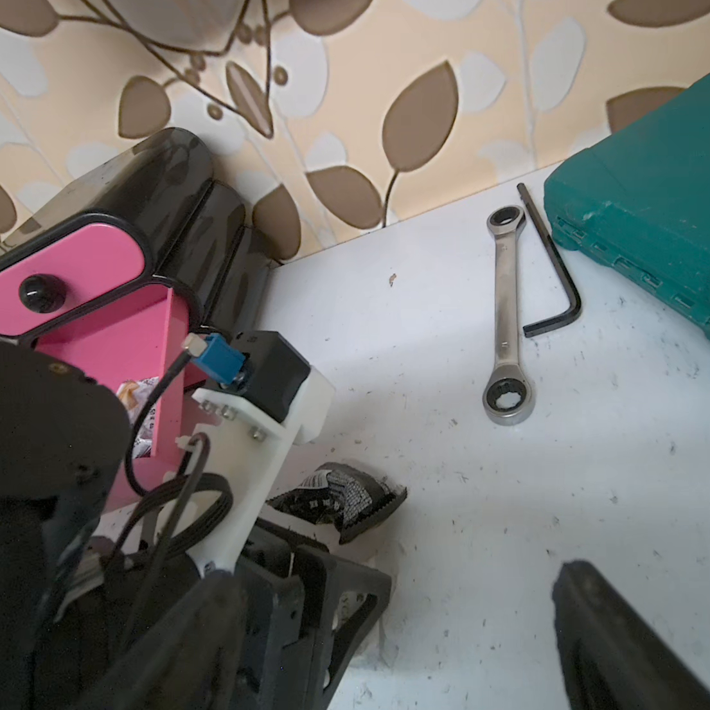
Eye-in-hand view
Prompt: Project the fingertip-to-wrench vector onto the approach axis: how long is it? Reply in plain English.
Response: Around 7.6 inches to go.

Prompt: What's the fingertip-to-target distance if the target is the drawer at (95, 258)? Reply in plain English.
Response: About 16.2 inches straight-line.

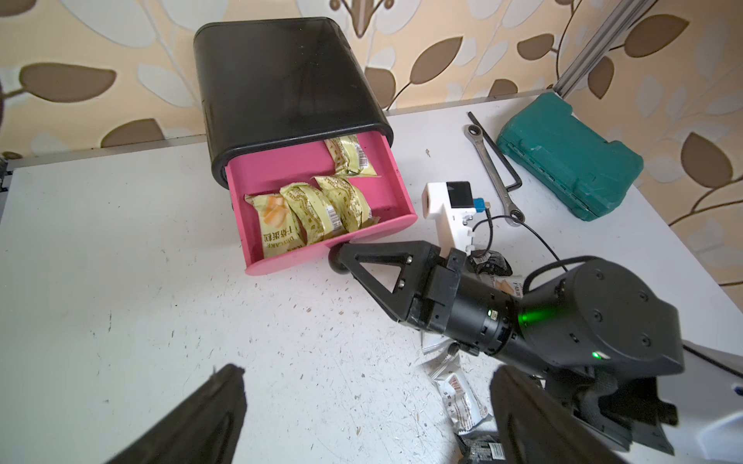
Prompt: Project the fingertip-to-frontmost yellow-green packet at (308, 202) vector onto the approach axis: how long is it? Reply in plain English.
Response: Around 7.6 inches to go.

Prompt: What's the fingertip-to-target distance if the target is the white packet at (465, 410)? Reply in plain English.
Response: About 12.5 inches straight-line.

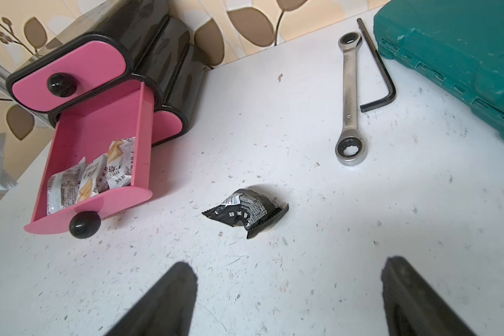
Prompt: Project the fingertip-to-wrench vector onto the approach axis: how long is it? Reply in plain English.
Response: Around 7.3 inches to go.

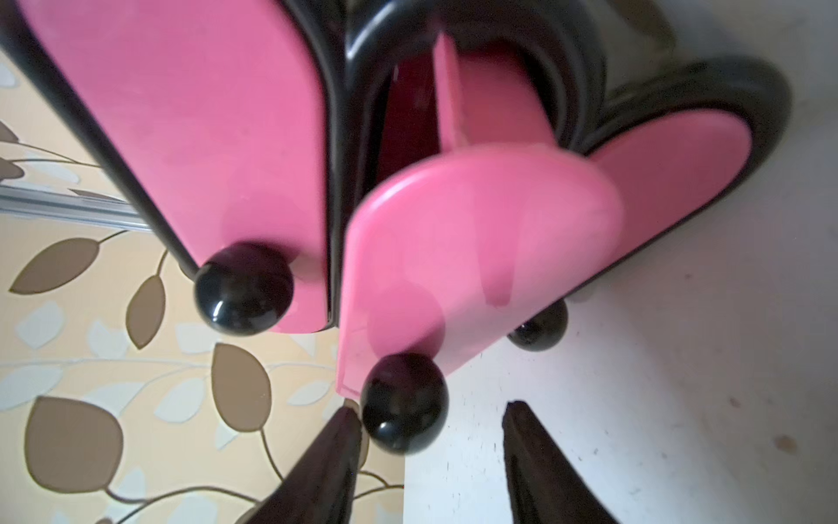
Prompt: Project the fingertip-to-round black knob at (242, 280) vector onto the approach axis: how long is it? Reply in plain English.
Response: Around 0.6 inches to go.

